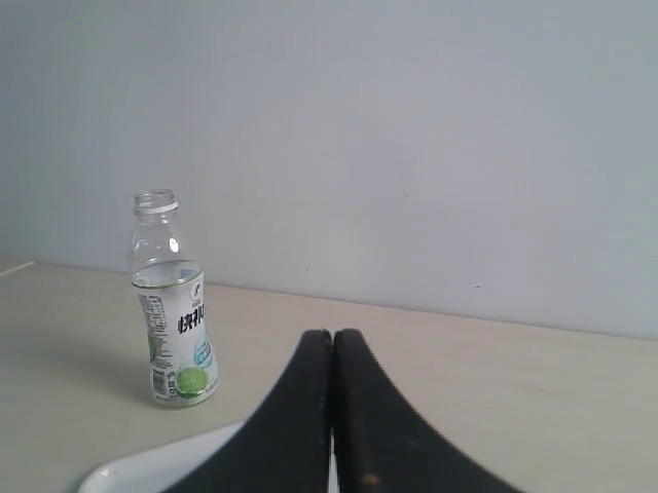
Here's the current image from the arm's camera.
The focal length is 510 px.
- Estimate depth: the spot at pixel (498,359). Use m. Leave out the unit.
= 0.583
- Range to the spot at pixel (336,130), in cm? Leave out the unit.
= 66.5
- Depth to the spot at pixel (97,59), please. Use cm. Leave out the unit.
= 78.0
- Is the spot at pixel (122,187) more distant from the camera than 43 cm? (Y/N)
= Y
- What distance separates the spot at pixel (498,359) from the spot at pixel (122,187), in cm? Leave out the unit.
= 63.8
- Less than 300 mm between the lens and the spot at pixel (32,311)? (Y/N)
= N
